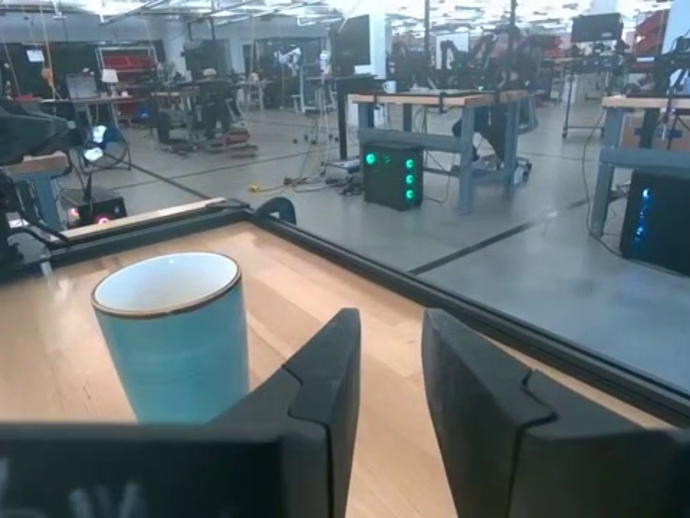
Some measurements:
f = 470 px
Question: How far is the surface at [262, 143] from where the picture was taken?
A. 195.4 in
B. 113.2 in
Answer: A. 195.4 in

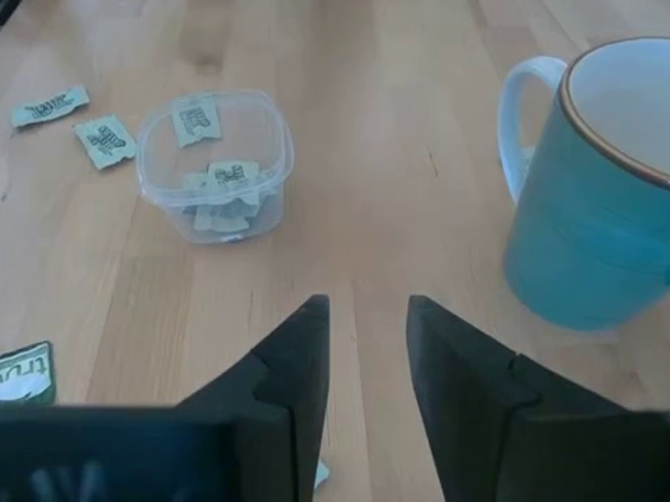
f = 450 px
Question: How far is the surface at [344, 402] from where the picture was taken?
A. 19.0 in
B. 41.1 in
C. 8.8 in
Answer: C. 8.8 in

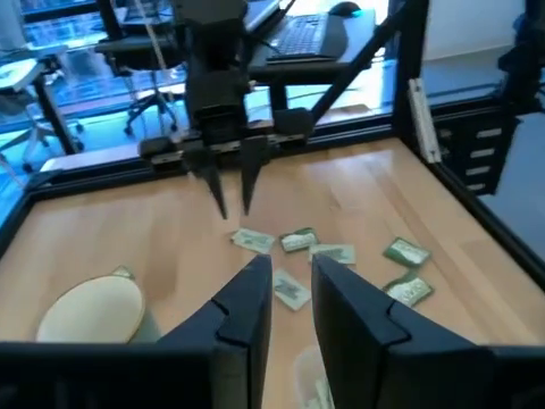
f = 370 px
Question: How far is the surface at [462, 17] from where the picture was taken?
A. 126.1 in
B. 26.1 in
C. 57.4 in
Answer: A. 126.1 in

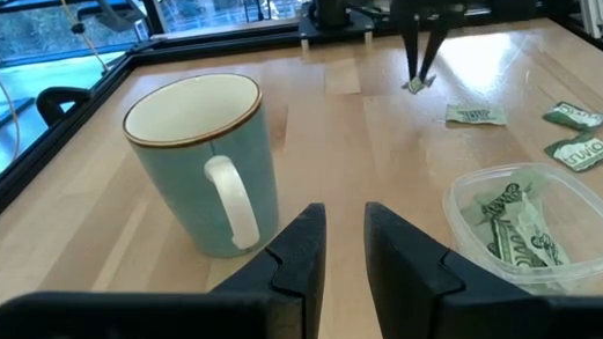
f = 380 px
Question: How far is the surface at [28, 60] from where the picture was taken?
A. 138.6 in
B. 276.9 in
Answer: A. 138.6 in

